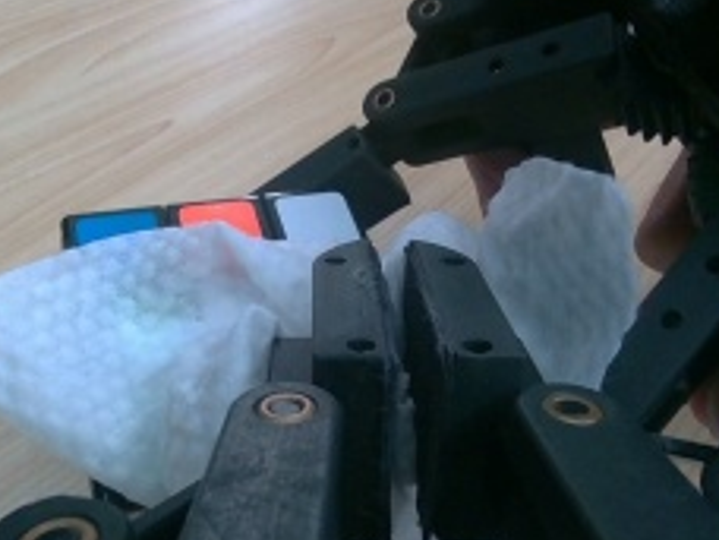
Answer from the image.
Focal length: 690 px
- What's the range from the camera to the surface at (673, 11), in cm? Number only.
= 11.1
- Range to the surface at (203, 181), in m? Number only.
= 0.258
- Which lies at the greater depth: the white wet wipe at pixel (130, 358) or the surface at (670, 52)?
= surface at (670, 52)
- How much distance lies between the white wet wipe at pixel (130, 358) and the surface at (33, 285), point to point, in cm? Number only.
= 1.6
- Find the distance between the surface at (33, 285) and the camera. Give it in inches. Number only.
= 3.4
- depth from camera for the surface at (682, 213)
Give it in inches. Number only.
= 6.5
